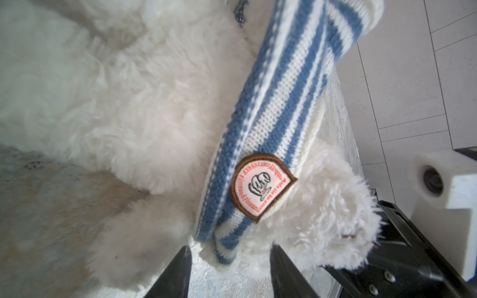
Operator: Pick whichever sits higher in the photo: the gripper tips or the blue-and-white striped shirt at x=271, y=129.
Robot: the blue-and-white striped shirt at x=271, y=129
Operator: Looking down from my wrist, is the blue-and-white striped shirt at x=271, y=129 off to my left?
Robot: no
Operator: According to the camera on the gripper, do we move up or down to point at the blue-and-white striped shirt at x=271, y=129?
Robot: up
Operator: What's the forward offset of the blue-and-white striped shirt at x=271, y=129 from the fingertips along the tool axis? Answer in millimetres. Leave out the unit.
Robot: 11
